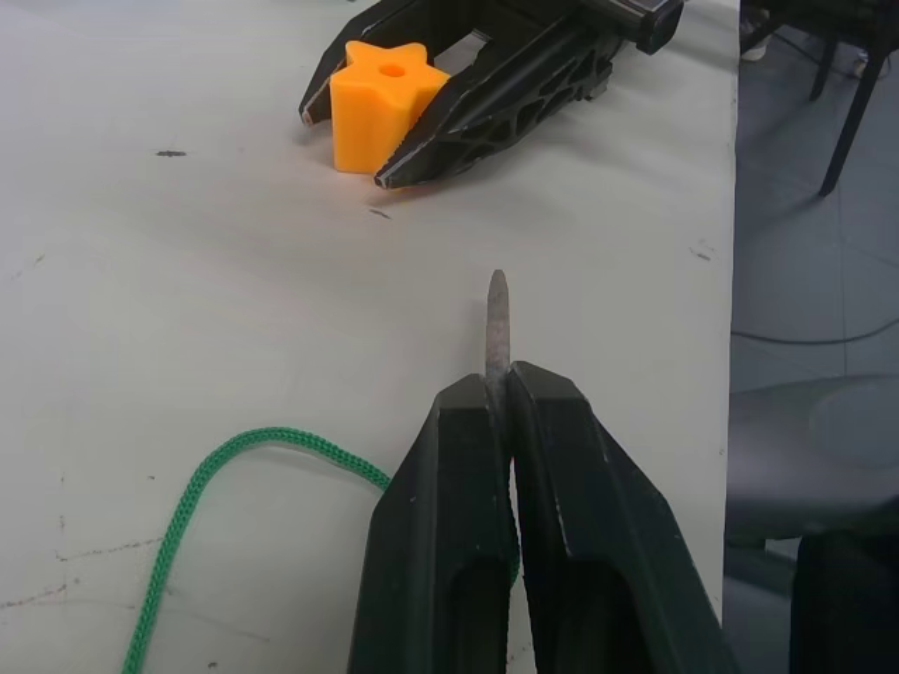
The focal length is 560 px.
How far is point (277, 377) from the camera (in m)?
0.12
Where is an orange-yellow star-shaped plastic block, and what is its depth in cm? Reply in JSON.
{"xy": [385, 87], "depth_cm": 14.4}
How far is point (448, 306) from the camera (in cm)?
14.4
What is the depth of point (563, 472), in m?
0.07
